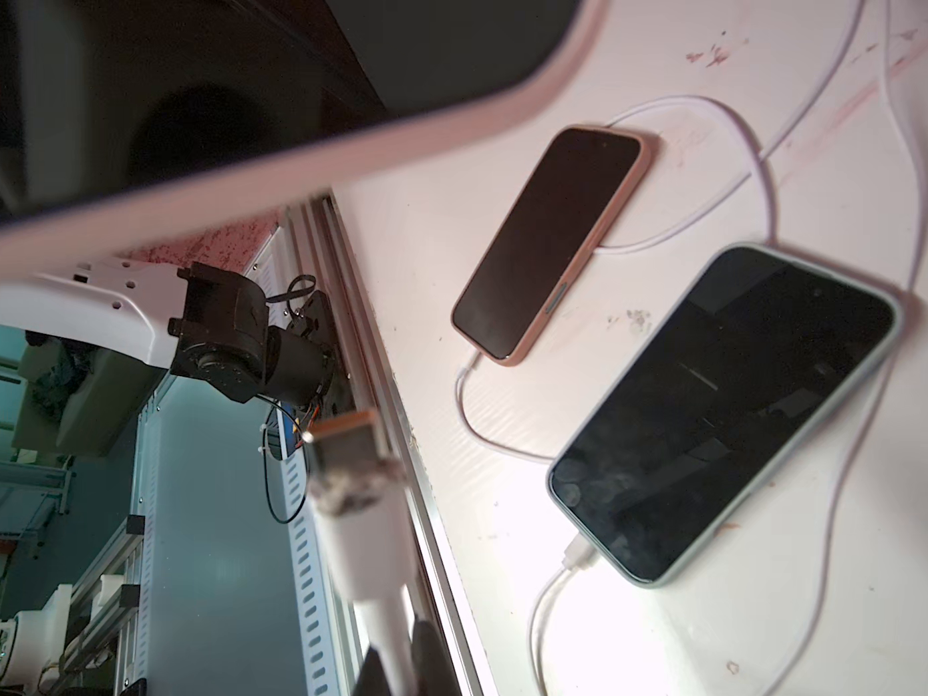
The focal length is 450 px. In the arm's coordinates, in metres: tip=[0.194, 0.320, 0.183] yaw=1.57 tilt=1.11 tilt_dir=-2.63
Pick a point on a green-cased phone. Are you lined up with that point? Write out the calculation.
Green-cased phone: at (725, 417)
Going straight down, the gripper lands at: (660, 636)
Offset right in the image: about 0.049 m
Offset up in the image: about 0.084 m
Image right, in the arm's axes = (cos(yaw), sin(yaw)) = (cos(1.57), sin(1.57)) = (0.001, 1.000)
Image up, in the arm's axes = (-sin(yaw), cos(yaw)) = (-1.000, 0.001)
Move = offset right * image right + offset up * image up = 0.049 * (0.001, 1.000) + 0.084 * (-1.000, 0.001) = (-0.084, 0.049) m
Goal = tip + move = (0.194, 0.320) + (-0.084, 0.049) = (0.110, 0.369) m
Distance to move = sqrt((-0.084)^2 + 0.049^2) = 0.097 m
Lined up (within 0.02 m)? 0.097 >= 0.02, so no
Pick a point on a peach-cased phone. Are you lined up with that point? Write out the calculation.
Peach-cased phone: at (552, 244)
Going straight down, the gripper lands at: (660, 636)
Offset right in the image: about -0.014 m
Offset up in the image: about 0.214 m
Image right, in the arm's axes = (cos(yaw), sin(yaw)) = (cos(1.57), sin(1.57)) = (0.001, 1.000)
Image up, in the arm's axes = (-sin(yaw), cos(yaw)) = (-1.000, 0.001)
Move = offset right * image right + offset up * image up = -0.014 * (0.001, 1.000) + 0.214 * (-1.000, 0.001) = (-0.214, -0.014) m
Goal = tip + move = (0.194, 0.320) + (-0.214, -0.014) = (-0.020, 0.306) m
Distance to move = sqrt((-0.214)^2 + (-0.014)^2) = 0.214 m
Lined up (within 0.02 m)? 0.214 >= 0.02, so no
